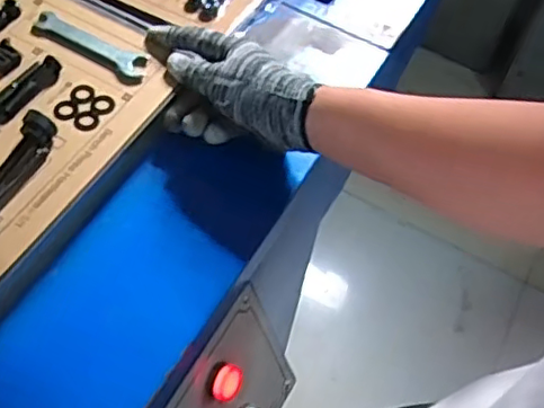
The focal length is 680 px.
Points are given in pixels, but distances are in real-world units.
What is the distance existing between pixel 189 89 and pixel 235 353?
0.813ft

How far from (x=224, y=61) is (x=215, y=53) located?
1.22 inches

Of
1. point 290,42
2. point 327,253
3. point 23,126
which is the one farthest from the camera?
point 327,253

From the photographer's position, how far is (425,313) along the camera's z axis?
1671 millimetres

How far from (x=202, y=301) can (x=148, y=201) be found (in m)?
0.095

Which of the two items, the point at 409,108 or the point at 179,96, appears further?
the point at 179,96

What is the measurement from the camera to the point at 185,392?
1.790 feet

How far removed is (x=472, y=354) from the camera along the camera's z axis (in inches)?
64.86

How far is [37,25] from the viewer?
605 millimetres

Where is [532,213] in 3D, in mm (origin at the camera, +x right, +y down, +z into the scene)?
(168, 6, 437)

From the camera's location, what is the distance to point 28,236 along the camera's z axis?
488mm

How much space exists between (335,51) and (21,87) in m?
0.301

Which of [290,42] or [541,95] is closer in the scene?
[290,42]

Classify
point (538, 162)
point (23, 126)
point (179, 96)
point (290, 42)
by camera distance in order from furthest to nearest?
point (290, 42) → point (179, 96) → point (23, 126) → point (538, 162)

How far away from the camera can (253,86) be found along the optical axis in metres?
0.526

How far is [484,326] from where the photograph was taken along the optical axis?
163.5 cm

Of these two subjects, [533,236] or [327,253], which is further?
[327,253]

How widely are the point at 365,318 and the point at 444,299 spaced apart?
0.649ft

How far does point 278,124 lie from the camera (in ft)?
1.724

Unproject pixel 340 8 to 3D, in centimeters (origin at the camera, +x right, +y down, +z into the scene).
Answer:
(7.2, -20.6, 71.1)

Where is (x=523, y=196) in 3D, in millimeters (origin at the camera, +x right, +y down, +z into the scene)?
(162, -5, 436)

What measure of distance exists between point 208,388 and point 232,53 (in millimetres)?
272

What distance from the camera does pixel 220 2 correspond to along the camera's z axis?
0.671m
